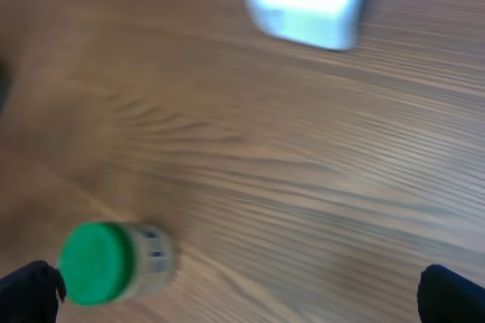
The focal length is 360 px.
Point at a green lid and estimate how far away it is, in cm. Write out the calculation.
Location: (96, 253)
Endpoints: (97, 222), (97, 303)
Apparent size = 303 - 222 = 81 px
Actual size ≈ 6.2 cm
Distance from the camera = focal length · actual size / apparent size = 360 · 6.2 / 81 = 27.6 cm
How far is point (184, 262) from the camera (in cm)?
35.1
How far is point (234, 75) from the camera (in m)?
0.375
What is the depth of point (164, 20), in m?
0.428
